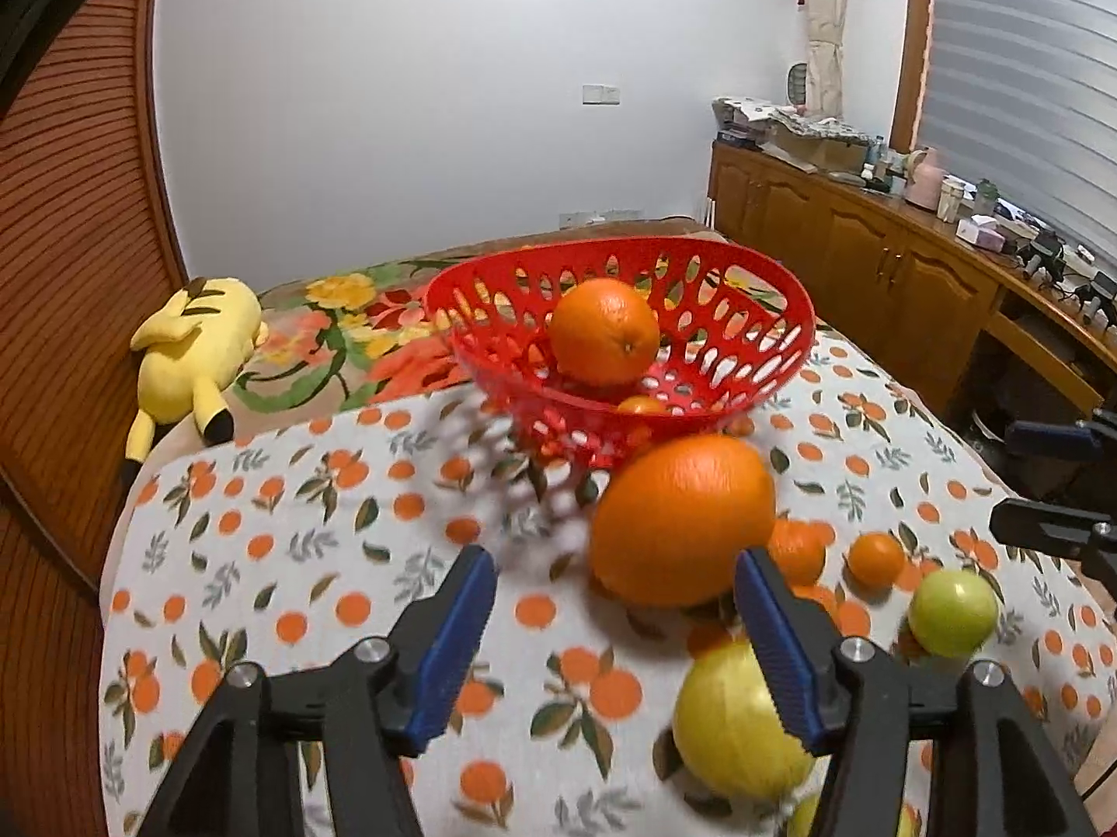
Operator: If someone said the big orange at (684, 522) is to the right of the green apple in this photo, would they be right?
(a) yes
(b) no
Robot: (b)
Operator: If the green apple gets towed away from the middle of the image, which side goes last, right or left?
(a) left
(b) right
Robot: (a)
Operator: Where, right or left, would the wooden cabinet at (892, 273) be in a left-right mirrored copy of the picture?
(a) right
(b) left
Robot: (b)
